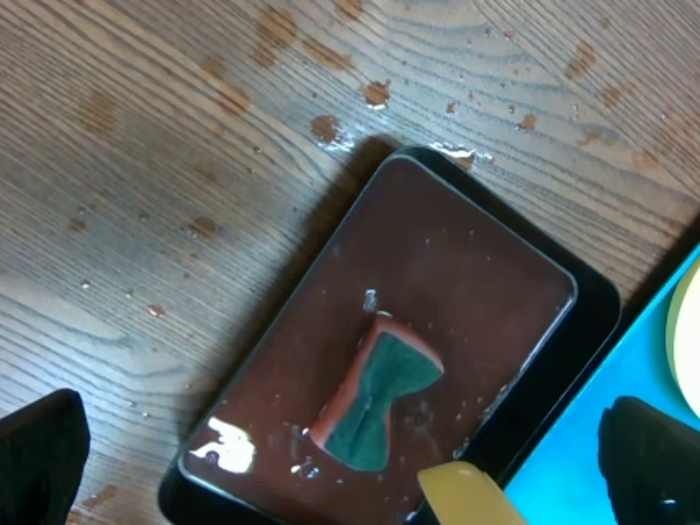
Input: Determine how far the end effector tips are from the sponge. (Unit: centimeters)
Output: 24.2 centimeters
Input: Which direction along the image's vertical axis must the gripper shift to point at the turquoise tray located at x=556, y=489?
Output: down
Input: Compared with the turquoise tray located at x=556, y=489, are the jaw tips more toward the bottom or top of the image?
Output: top
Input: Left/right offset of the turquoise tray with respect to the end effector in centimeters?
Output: right by 16.1 centimeters
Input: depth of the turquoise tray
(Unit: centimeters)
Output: 40.1 centimeters
